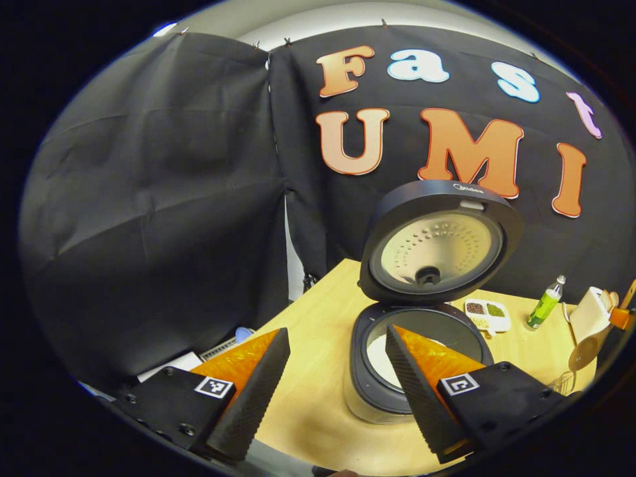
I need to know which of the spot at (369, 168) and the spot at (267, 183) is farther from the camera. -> The spot at (267, 183)
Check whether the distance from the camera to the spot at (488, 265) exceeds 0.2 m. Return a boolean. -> True
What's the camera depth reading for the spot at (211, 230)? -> 0.723 m
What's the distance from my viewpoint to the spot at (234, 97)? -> 0.676 m
